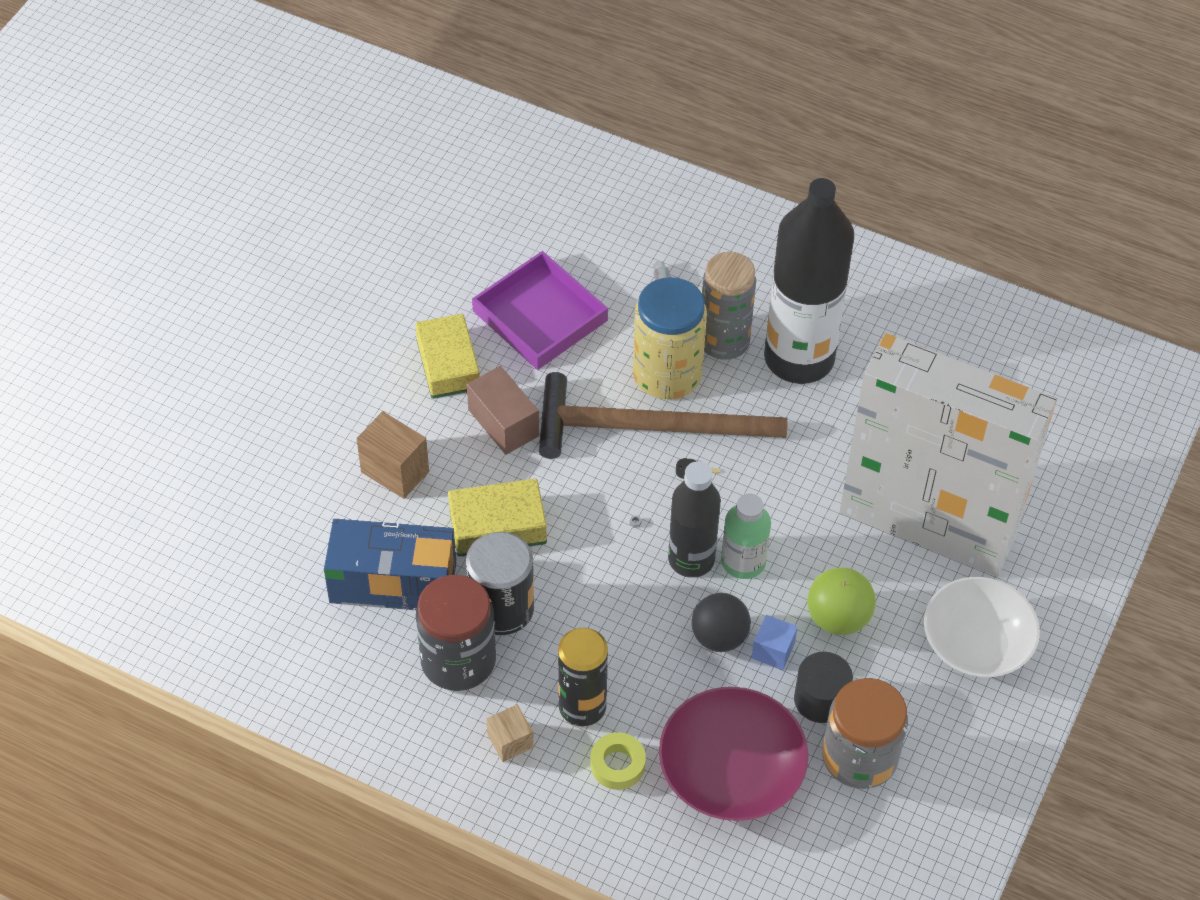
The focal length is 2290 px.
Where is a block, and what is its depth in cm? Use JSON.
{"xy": [774, 642], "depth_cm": 255.0}
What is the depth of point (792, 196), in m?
4.031
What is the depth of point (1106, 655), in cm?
350.9
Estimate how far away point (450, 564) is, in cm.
258.2
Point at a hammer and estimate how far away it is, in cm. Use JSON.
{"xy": [640, 419], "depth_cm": 274.0}
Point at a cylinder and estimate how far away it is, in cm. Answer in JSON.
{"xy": [820, 684], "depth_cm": 250.3}
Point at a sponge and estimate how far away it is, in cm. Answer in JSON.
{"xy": [446, 355], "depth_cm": 277.4}
